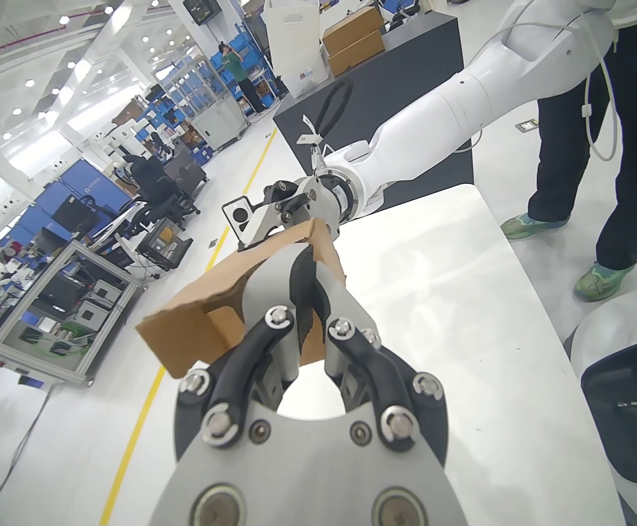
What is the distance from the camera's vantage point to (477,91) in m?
0.273

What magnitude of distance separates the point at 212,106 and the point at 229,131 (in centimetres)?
58.3

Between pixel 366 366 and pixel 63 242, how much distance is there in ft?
12.312

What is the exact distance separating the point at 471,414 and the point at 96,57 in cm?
913.3

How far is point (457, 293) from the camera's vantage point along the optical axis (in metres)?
0.419

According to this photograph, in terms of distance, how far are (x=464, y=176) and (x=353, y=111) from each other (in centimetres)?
60.8

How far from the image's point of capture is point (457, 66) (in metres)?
0.783

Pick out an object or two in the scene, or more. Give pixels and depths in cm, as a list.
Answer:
- carton [199,318]: 13.4 cm

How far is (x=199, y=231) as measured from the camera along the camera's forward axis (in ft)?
10.206

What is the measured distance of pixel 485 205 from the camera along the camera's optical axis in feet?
1.613

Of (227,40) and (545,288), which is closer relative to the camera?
(545,288)

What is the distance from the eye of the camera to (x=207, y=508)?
4.9 cm

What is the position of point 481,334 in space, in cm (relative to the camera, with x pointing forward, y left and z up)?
(36.3, -26.8, -10.7)

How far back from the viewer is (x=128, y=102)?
5820 millimetres

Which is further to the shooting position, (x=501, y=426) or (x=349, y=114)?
(x=349, y=114)

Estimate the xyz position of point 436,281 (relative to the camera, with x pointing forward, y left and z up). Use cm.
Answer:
(45.2, -24.1, -2.9)

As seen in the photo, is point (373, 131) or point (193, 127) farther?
point (193, 127)

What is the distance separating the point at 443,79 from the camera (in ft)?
2.688
